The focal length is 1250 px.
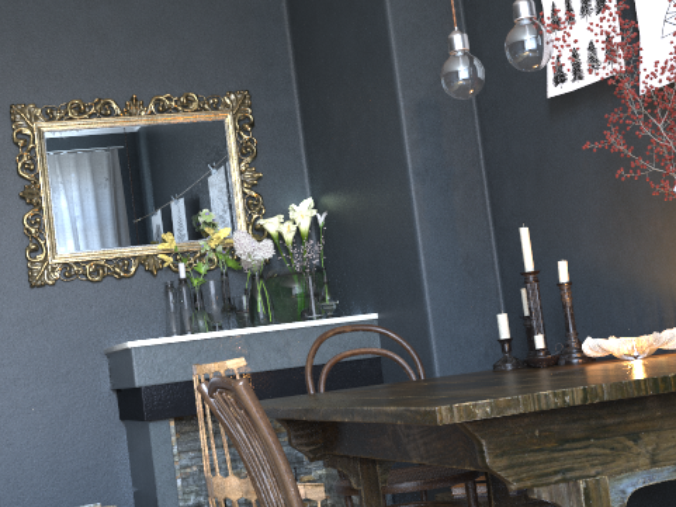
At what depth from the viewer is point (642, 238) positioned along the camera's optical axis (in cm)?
370

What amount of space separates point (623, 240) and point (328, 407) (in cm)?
152

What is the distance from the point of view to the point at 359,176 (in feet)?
16.3

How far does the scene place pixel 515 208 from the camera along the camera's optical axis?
4.41m

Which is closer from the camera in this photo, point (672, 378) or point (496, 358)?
point (672, 378)

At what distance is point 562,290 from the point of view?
358 cm

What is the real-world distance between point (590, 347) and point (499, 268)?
4.54ft

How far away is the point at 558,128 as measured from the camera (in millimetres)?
4084

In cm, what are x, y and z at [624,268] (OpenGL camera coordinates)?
(86, -5, -380)

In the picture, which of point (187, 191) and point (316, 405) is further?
point (187, 191)

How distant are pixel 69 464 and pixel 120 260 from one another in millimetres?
874

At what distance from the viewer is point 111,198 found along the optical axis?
5220 millimetres

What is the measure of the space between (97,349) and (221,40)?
1466 millimetres

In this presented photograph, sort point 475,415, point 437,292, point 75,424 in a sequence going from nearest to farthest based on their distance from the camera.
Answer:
point 475,415 < point 437,292 < point 75,424

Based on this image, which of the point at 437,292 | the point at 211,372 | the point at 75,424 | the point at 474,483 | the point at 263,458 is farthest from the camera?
the point at 75,424

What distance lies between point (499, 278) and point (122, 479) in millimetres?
1791

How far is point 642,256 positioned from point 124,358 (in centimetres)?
204

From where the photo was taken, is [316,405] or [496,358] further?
[496,358]

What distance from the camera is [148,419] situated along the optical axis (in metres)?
4.60

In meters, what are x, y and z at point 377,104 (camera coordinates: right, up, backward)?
(0.15, 0.56, -4.71)

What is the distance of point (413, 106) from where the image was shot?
14.9 ft

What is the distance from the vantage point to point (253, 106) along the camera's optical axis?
18.0 ft

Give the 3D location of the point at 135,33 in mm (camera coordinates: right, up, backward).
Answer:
(-877, 955, -5362)
